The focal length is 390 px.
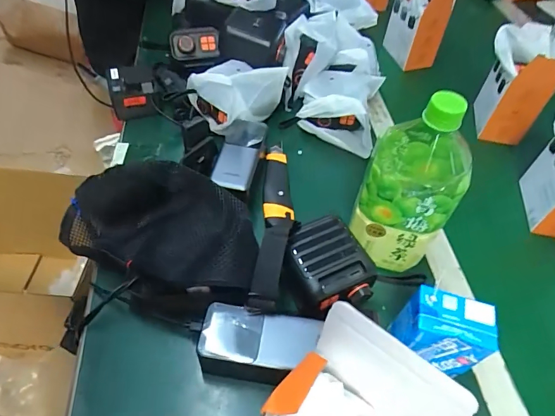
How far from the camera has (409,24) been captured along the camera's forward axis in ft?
2.177

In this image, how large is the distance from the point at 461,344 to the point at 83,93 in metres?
1.678

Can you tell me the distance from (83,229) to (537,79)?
24.08 inches

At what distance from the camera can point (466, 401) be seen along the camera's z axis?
0.695 feet

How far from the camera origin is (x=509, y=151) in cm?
60.3

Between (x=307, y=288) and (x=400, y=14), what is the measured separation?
52.6 cm

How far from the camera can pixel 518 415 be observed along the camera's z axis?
15.29 inches

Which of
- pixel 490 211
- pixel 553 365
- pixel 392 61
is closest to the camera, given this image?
pixel 553 365

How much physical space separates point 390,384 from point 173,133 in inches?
18.34

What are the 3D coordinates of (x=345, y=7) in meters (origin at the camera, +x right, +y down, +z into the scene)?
(0.128, -0.381, 0.737)

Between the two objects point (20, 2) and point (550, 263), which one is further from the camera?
point (20, 2)

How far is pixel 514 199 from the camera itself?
1.981 feet

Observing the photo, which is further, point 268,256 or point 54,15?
point 54,15

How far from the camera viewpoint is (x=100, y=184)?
1.537 feet

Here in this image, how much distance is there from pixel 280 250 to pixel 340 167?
221 millimetres

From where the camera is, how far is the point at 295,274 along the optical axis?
41.9 cm

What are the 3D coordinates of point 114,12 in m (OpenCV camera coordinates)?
(-0.352, -0.423, 0.840)

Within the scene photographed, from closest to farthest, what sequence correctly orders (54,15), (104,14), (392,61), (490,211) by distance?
(490,211) < (392,61) < (104,14) < (54,15)

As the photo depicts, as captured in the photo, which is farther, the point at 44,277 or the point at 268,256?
the point at 44,277

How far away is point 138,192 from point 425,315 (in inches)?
13.46

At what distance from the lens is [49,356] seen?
97.9cm

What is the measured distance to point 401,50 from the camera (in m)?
0.698

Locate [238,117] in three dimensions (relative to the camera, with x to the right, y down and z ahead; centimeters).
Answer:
(-5.4, -12.6, 54.5)
